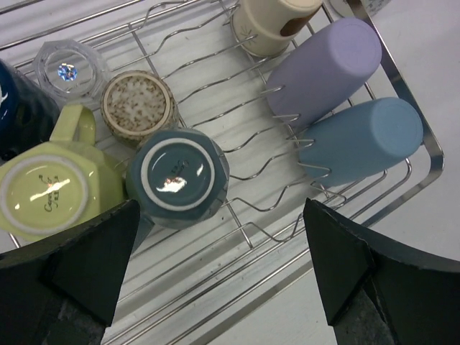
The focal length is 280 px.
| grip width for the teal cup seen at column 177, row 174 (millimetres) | 67 |
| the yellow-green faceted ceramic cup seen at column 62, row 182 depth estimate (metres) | 0.170 |
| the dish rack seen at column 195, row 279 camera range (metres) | 0.310 |
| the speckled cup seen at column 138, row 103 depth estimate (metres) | 0.251 |
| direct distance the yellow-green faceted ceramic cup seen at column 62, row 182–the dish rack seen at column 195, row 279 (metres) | 0.190 |
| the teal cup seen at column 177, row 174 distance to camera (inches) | 7.1 |
